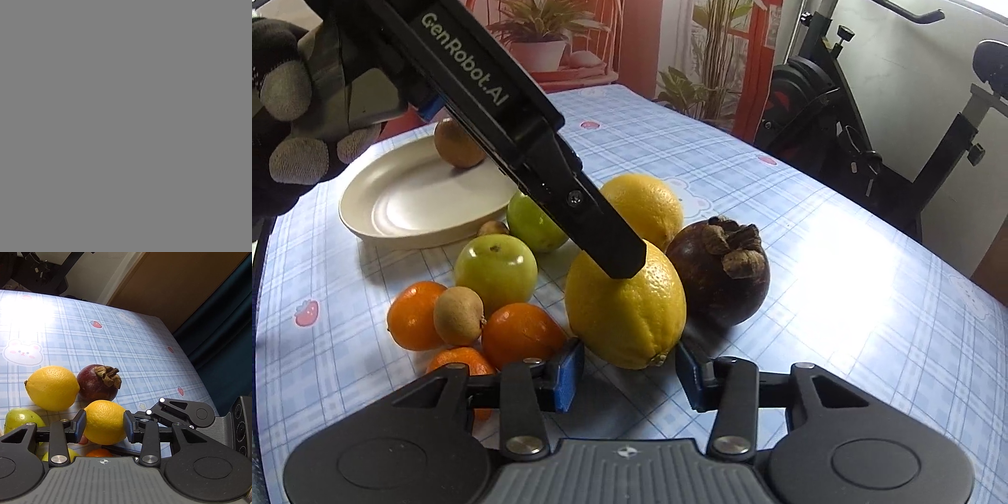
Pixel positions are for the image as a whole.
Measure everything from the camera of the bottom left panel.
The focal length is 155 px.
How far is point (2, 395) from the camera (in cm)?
16.5
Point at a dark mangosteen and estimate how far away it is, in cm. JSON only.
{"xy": [97, 382], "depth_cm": 19.4}
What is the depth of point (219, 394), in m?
0.460
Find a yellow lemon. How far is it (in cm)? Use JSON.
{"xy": [105, 420], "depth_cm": 14.7}
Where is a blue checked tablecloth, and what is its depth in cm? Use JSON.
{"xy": [66, 336], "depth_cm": 27.6}
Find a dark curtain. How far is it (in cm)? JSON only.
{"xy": [231, 329], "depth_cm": 42.8}
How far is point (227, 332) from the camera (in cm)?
44.4
